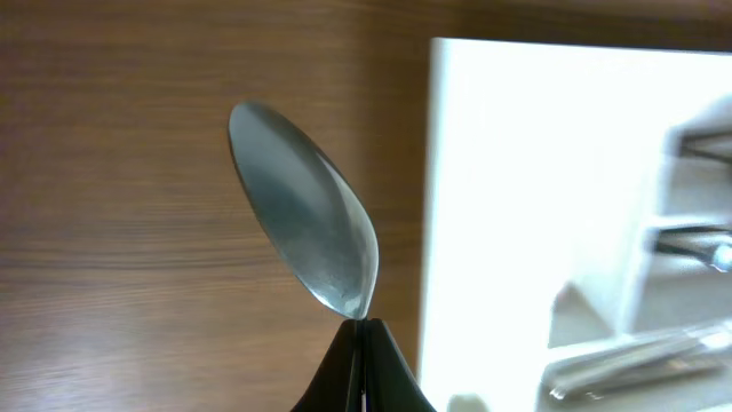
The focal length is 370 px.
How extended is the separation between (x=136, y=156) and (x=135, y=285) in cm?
8.2

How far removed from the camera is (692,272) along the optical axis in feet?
1.147

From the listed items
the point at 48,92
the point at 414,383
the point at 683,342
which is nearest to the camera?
the point at 414,383

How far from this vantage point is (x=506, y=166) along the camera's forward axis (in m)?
0.271

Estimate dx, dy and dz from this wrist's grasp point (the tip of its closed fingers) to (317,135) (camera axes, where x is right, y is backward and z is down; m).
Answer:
(-0.031, -0.139, -0.079)

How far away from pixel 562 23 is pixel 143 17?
26.0 centimetres

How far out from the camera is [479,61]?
0.243m

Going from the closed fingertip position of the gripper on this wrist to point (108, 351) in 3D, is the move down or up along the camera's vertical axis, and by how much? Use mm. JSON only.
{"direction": "down", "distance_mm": 61}

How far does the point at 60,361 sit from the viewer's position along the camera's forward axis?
23.4cm

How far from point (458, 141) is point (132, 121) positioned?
0.661 feet

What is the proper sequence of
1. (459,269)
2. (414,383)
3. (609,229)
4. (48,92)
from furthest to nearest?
(609,229) → (459,269) → (48,92) → (414,383)

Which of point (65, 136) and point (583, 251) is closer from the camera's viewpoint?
point (65, 136)

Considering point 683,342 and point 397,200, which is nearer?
point 397,200

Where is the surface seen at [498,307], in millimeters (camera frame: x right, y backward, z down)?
(108, -305, 83)

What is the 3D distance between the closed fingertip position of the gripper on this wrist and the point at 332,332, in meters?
0.192

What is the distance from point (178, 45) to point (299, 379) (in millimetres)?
238

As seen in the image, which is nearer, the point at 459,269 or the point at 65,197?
the point at 65,197

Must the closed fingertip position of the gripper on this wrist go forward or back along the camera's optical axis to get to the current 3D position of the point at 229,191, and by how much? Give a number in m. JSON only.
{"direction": "forward", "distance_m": 0.135}

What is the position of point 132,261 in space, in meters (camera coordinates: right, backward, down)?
(-0.145, -0.227, 0.034)

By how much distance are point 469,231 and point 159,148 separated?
0.214 meters

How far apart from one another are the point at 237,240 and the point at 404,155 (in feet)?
0.405

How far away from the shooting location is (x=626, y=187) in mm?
301

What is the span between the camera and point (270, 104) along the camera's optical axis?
222mm

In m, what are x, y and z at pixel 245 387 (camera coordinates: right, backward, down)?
(-0.090, -0.271, 0.132)

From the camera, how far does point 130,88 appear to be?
0.664 ft

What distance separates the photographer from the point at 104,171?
0.690 ft

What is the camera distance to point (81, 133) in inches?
7.98
